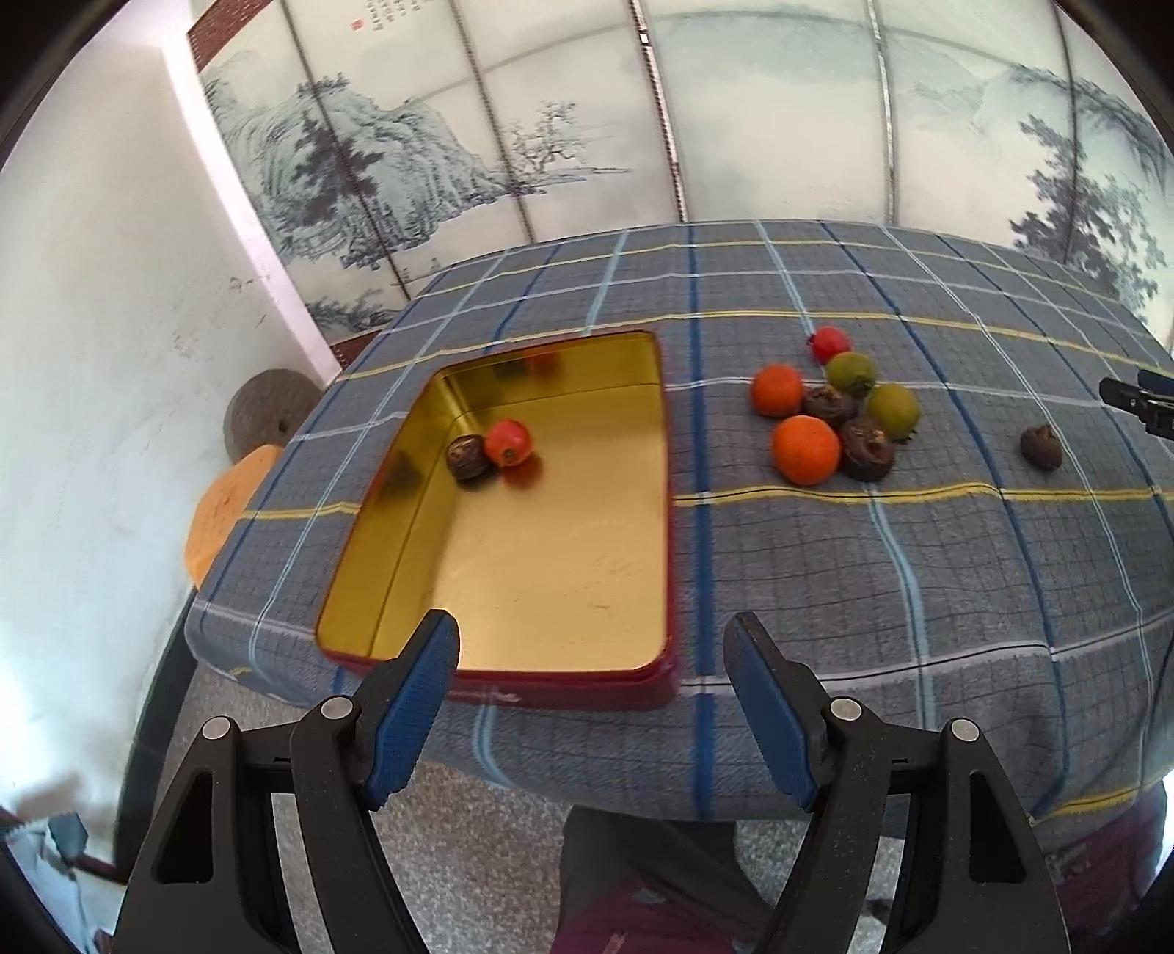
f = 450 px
Is the red fruit @ column 507, row 442 too wide to go between the gripper's fingers at their full opening of 0.05 meters?
nope
Consider the dark brown fruit @ column 870, row 455. Is the red fruit @ column 507, row 442 to its right or its left in the image?
left
